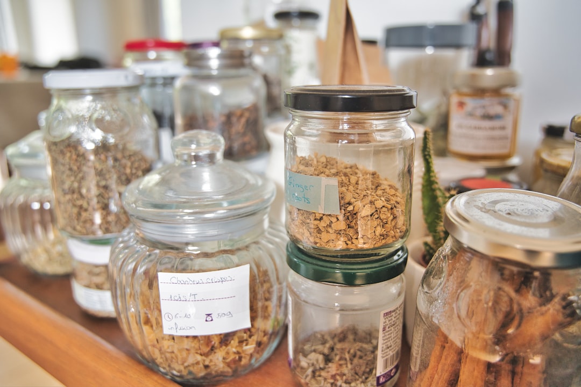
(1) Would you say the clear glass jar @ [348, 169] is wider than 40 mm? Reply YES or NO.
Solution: YES
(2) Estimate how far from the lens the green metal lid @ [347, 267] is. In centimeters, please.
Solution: about 35.2 cm
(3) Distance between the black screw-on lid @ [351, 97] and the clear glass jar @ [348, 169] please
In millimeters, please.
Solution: about 43 mm
